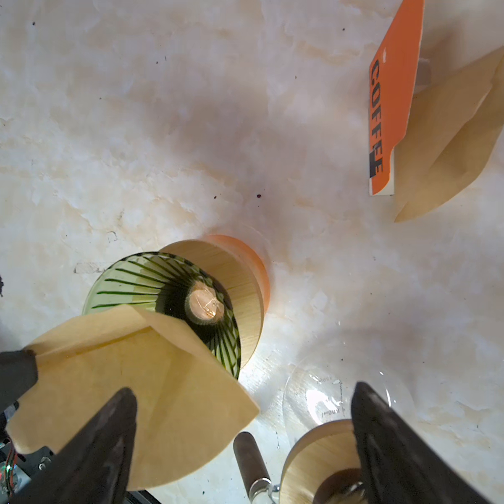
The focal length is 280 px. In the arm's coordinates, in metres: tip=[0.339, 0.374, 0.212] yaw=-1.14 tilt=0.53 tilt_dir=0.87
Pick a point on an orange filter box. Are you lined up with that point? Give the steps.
Orange filter box: at (395, 61)
Going straight down, the gripper lands at: (286, 294)
Offset right in the picture ~ 0.082 m
Offset up in the picture ~ 0.166 m
Picture right, in the arm's axes = (cos(yaw), sin(yaw)) = (cos(-1.14), sin(-1.14)) = (0.418, -0.909)
Picture up, in the arm's axes = (-sin(yaw), cos(yaw)) = (0.909, 0.418)
Move = offset right * picture right + offset up * picture up = 0.082 * (0.418, -0.909) + 0.166 * (0.909, 0.418) = (0.185, -0.005) m
Target = tip + move = (0.339, 0.374) + (0.185, -0.005) = (0.524, 0.369) m
Length of the move = sqrt(0.185**2 + (-0.005)**2) = 0.185 m
Lined up (within 0.02 m)? 0.185 >= 0.02, so no
